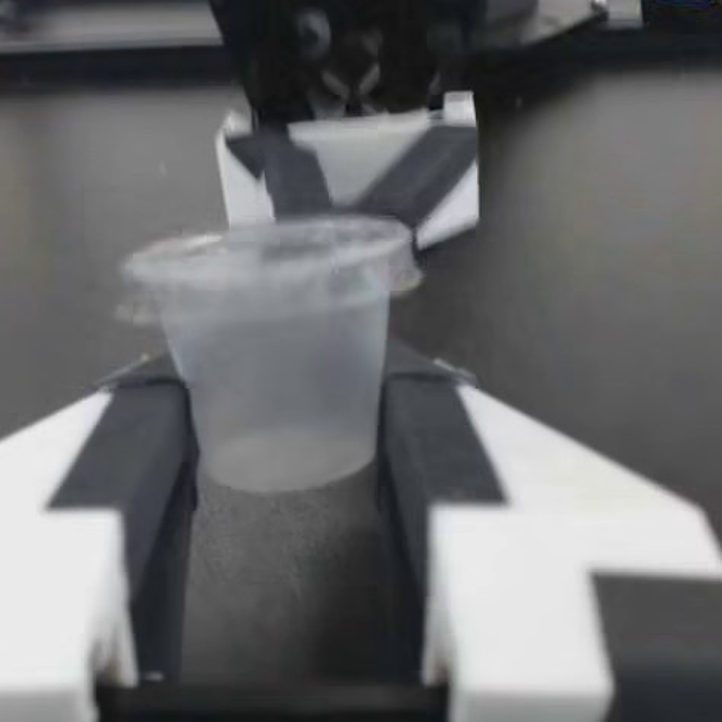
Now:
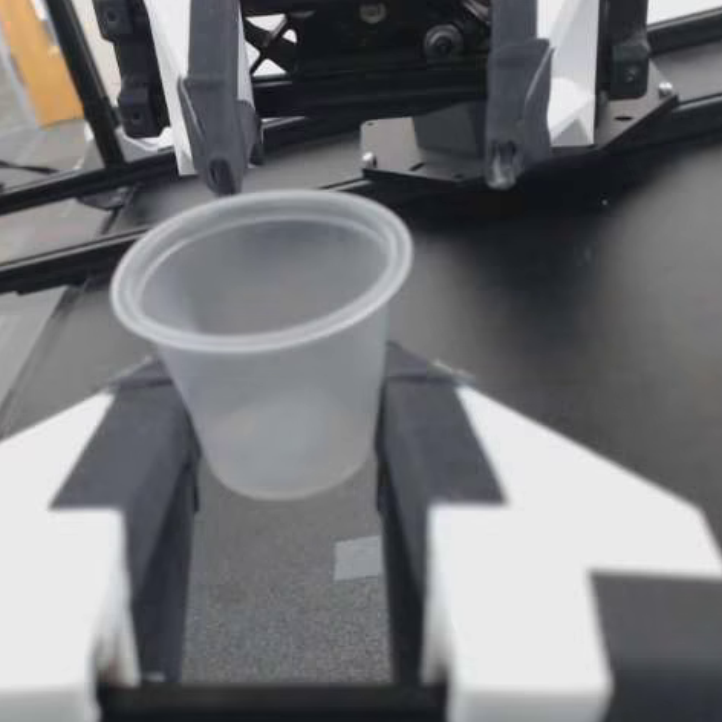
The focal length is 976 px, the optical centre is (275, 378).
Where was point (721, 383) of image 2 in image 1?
[615, 293]
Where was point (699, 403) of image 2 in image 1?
[592, 309]
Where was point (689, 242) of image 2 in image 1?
[599, 155]
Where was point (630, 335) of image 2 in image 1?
[530, 234]
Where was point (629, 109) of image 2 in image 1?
[558, 8]
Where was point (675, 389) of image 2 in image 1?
[569, 292]
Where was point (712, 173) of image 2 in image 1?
[629, 95]
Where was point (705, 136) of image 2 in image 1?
[627, 60]
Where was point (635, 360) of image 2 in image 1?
[532, 258]
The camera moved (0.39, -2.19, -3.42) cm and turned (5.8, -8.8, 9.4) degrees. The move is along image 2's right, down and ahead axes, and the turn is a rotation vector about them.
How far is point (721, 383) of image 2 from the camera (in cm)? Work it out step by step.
In image 1: (615, 293)
Lens distortion: small
With the camera's turn undone = (615, 293) rotated by (-5.8, 8.8, -9.4) degrees = (779, 319)
Shift in y = 319 - 383 = -64 px
Pixels from centre = 319 - 378 = -59 px
Depth = (focal length × move down - pixels from centre × move ahead) / shift = (976 × (-2.19) - (-59) × (-3.42)) / (-64) = (-2137.44 - 201.78) / (-64) = -2339.22 / (-64) = 36.6 cm
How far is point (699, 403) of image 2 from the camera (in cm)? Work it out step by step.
In image 1: (592, 309)
Lens distortion: small
With the camera's turn undone = (592, 309) rotated by (-5.8, 8.8, -9.4) degrees = (757, 340)
Shift in y = 340 - 403 = -63 px
Pixels from centre = 340 - 378 = -38 px
Depth = (focal length × move down - pixels from centre × move ahead) / shift = (976 × (-2.19) - (-38) × (-3.42)) / (-63) = (-2137.44 - 129.96) / (-63) = -2267.4 / (-63) = 36.0 cm
